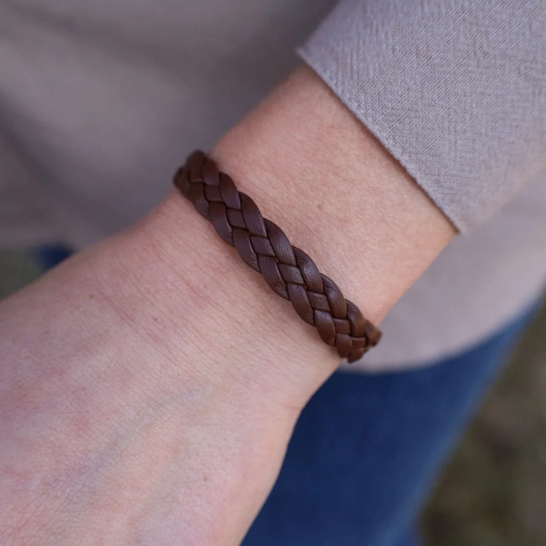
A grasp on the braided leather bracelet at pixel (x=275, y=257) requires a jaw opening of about 1.0 cm.
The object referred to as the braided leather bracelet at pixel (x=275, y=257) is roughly 6.0 cm long.
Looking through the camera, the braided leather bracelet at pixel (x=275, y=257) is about 18.6 cm away.
